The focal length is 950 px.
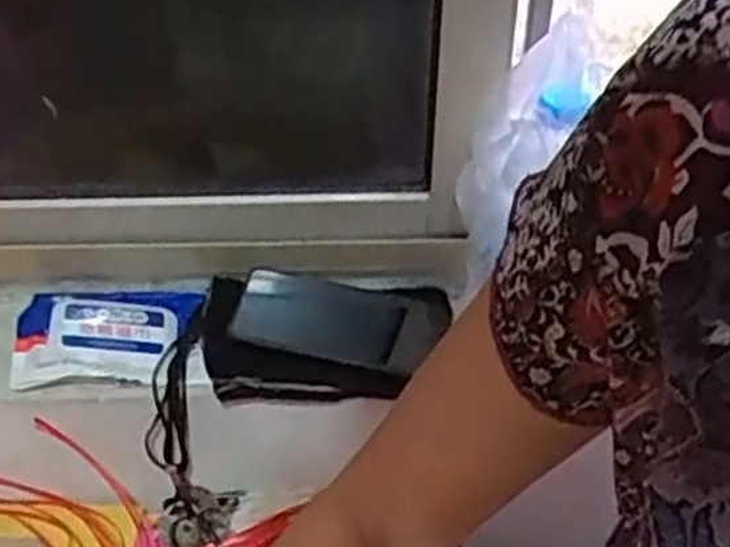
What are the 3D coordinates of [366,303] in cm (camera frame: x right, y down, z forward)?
(0.1, 2.6, 81.8)

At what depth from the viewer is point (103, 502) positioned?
31.04 inches

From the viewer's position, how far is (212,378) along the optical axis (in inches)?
27.80

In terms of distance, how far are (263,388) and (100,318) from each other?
0.15 metres

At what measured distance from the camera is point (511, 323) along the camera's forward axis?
0.35m

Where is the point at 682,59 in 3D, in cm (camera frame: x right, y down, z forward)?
(9.3, -6.2, 28.9)

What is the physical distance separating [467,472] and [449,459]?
0.01m

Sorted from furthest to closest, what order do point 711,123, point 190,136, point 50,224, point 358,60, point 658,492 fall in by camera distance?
point 358,60
point 190,136
point 50,224
point 658,492
point 711,123

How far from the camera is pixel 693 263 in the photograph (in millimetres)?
288

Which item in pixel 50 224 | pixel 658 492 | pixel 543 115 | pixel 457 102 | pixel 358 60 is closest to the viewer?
pixel 658 492

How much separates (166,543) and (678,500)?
527 mm

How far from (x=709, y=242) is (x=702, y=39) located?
59 millimetres

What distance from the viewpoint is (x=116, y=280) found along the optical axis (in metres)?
0.78

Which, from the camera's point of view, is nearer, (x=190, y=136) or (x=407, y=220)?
(x=407, y=220)

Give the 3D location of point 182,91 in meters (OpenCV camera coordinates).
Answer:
(-0.195, -0.194, 1.016)

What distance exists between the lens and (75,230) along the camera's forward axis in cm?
76.9

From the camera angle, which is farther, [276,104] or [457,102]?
[276,104]

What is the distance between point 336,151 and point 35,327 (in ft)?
2.20

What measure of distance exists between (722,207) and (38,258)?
2.028ft

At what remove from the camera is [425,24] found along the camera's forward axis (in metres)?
1.39

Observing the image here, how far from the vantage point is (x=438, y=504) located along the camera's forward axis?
16.05 inches

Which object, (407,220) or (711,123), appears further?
(407,220)

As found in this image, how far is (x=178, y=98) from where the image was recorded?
101.8 cm
